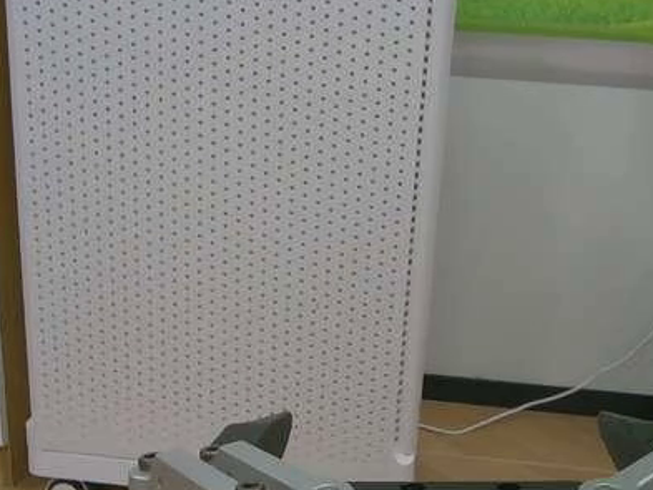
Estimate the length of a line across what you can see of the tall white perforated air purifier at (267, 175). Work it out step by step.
Physical span ≈ 54.5 cm
Edges: (19, 175), (439, 175)
Span in pixels = 439 - 19 = 420 px
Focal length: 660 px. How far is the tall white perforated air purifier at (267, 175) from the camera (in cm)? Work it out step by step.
Distance = focal length × physical span / span in pixels = 660 × 54.5 / 420 = 85.6 cm
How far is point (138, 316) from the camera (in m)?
0.880
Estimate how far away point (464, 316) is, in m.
1.404
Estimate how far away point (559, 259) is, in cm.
136.0
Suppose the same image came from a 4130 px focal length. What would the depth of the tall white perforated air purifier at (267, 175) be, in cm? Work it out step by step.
Distance = focal length × physical span / span in pixels = 4130 × 54.5 / 420 = 535.9 cm
